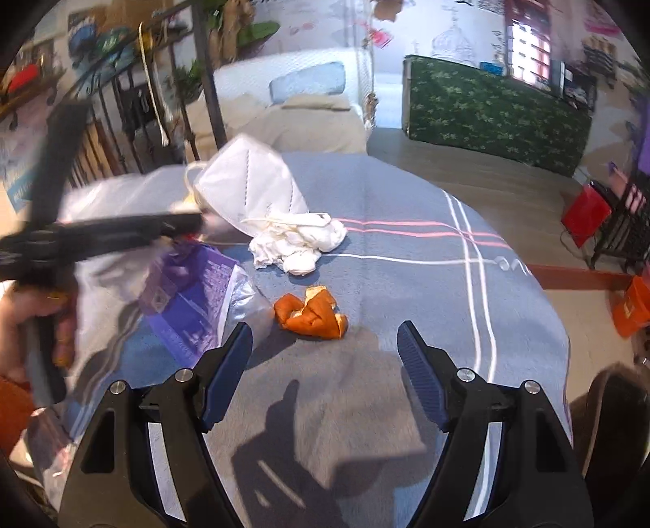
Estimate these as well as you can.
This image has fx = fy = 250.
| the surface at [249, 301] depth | 15.8 cm |
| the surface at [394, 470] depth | 10.6 cm |
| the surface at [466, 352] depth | 15.5 cm |
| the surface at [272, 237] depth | 22.8 cm |
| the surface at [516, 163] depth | 157.7 cm |
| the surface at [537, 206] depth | 113.2 cm |
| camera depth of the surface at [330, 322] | 17.5 cm |
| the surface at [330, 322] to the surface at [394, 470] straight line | 11.2 cm |
